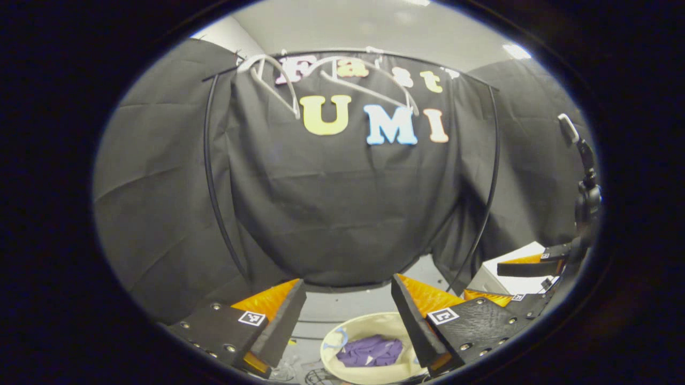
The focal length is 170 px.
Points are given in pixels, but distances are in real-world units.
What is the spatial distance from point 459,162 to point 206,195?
5.445ft

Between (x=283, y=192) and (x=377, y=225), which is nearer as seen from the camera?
(x=283, y=192)

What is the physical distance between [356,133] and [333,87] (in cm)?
41.8

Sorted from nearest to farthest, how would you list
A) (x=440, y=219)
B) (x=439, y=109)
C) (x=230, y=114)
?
(x=230, y=114)
(x=439, y=109)
(x=440, y=219)

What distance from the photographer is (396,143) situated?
1008mm

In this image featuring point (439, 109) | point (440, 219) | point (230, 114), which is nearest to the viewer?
point (230, 114)

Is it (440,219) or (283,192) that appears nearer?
(283,192)

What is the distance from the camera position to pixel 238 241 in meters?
0.830

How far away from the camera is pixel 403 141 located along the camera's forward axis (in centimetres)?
101.7

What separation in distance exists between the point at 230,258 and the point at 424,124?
156.3 centimetres

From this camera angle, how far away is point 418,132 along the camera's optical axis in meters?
1.019

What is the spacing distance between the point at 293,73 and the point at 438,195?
1452 millimetres

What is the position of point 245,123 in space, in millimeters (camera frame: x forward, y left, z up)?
(823, 577, 483)

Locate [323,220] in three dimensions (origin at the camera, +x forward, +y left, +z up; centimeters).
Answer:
(98.3, 11.1, -17.0)

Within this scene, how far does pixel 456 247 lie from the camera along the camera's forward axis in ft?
3.724

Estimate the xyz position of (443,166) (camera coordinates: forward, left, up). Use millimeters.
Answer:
(1095, -746, 239)

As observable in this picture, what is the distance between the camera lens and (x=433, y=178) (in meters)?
1.087

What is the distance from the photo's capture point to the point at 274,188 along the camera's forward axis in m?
0.920

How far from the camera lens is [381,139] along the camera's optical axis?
3.285ft

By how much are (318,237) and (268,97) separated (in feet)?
3.520

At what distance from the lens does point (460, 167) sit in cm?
106.0

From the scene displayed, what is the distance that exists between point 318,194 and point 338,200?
0.400 ft
